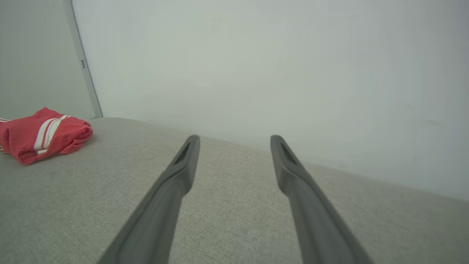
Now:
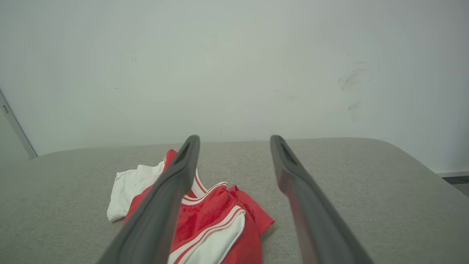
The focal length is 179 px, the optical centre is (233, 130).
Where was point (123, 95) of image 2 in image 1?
[192, 71]
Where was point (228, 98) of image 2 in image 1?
[323, 101]
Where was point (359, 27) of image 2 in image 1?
out of view
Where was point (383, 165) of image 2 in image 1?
out of view
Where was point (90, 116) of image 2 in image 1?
[155, 88]
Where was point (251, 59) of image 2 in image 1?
[380, 50]
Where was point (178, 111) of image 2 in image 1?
[249, 103]
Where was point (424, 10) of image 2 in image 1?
out of view
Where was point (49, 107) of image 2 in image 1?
[120, 70]
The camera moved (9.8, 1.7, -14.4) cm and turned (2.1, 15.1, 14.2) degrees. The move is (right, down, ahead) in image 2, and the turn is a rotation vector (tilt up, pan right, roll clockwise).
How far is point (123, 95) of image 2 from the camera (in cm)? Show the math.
In image 1: (192, 71)
Lens distortion: small
With the camera's turn undone = (192, 71) rotated by (-2.1, -15.1, -14.2) degrees = (125, 91)
Disparity in y = 91 - 95 = -4 px, too small to triangulate
Depth by eye ≈ 68.6 cm
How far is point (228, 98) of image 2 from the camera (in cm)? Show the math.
In image 1: (323, 101)
Lens distortion: small
With the camera's turn undone = (323, 101) rotated by (-2.1, -15.1, -14.2) degrees = (262, 96)
Disparity in x = 262 - 228 = 34 px
Pixels from centre = 262 - 233 = 29 px
Depth = (focal length * move right - pixels from centre * move ahead) / disparity = (179 * 9.8 - 29 * (-14.4)) / 34 = (1754.2 - (-417.6)) / 34 = 2171.8 / 34 = 63.9 cm
